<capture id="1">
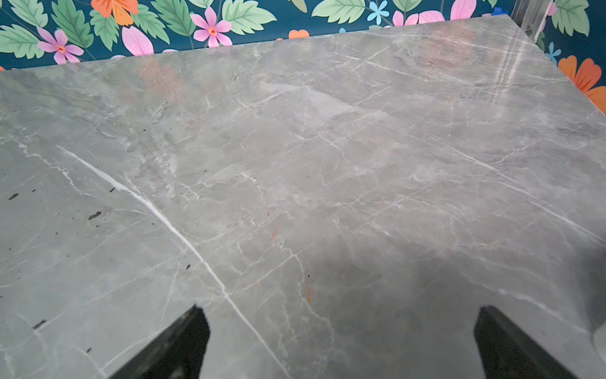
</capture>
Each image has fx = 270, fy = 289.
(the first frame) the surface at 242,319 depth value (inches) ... 7.3
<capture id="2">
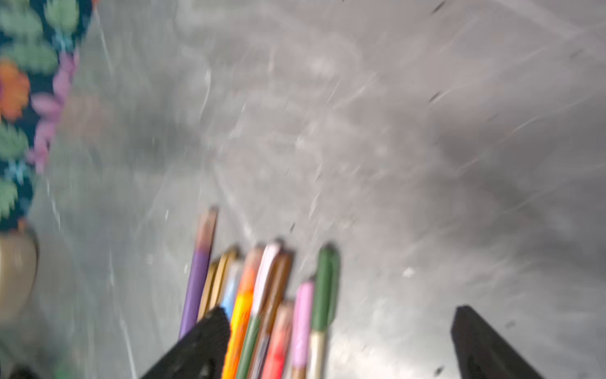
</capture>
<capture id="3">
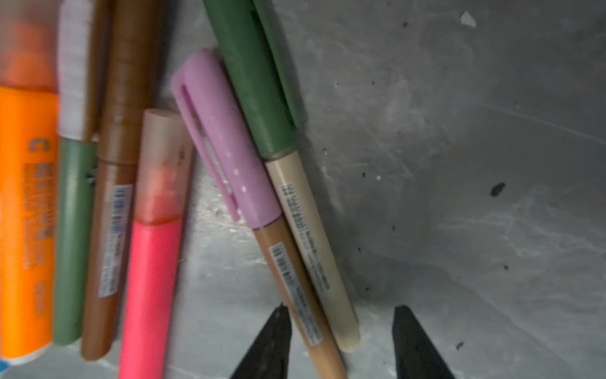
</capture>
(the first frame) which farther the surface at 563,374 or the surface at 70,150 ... surface at 70,150
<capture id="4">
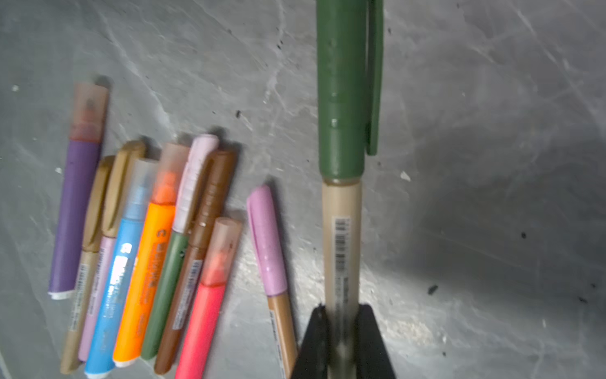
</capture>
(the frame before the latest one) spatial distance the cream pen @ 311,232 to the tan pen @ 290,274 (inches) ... 0.7
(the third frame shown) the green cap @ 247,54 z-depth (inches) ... 3.4
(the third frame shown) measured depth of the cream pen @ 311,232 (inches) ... 4.1
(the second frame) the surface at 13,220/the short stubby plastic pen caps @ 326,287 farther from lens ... surface at 13,220
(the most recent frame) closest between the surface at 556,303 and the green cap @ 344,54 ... green cap @ 344,54
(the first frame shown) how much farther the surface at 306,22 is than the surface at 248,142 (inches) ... 4.9
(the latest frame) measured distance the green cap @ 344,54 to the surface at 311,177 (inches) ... 4.2
